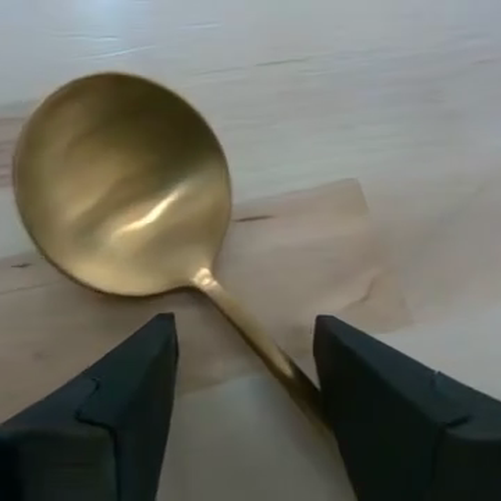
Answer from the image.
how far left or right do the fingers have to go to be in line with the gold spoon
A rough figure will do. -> 28 mm left.
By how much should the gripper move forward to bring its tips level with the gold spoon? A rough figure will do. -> 6 mm.
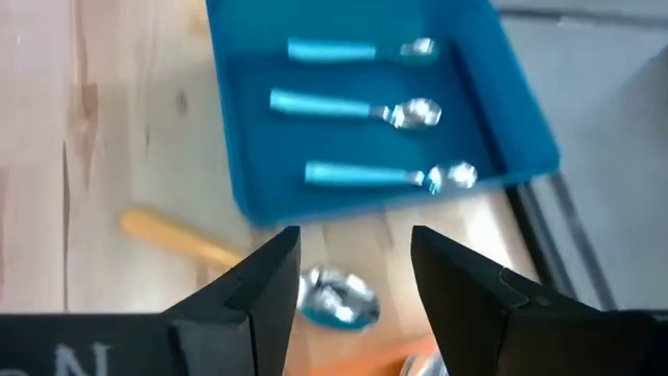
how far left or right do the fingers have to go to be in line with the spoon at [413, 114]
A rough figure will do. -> 64 mm right.
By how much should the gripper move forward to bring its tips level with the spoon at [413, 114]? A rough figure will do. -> 222 mm.
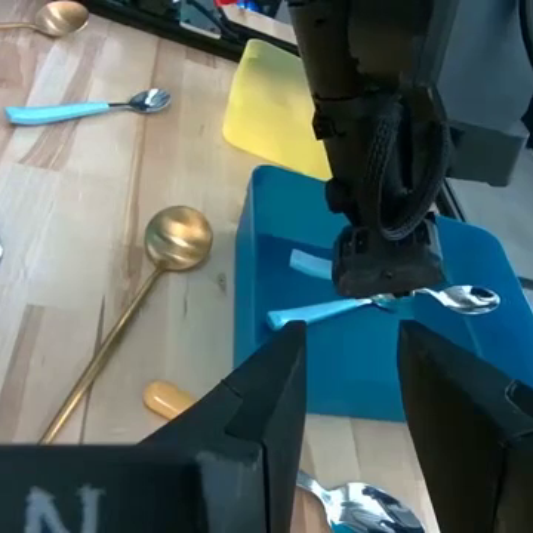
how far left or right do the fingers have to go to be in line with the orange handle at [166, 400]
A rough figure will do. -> 103 mm left.
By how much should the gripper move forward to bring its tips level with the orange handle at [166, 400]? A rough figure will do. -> 148 mm.
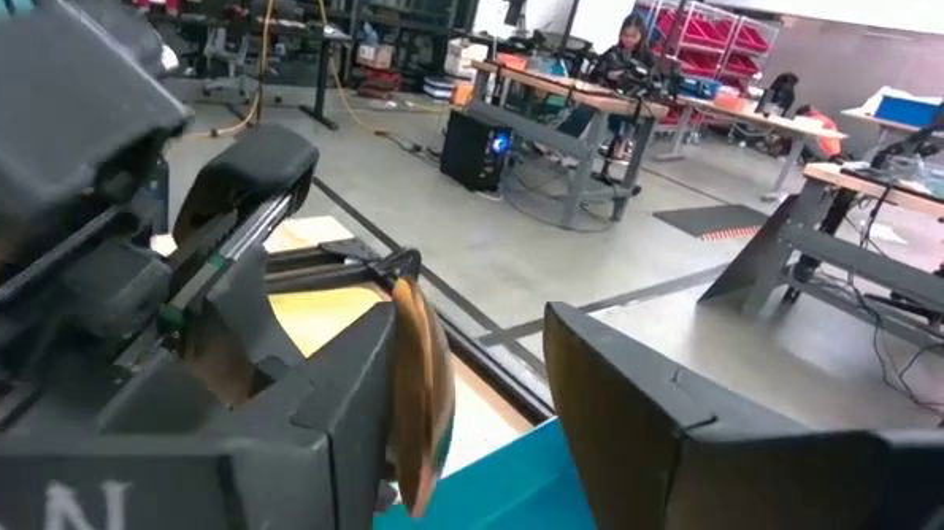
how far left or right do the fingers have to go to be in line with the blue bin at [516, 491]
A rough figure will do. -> 50 mm right.
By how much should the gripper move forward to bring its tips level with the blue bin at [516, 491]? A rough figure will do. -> 197 mm.
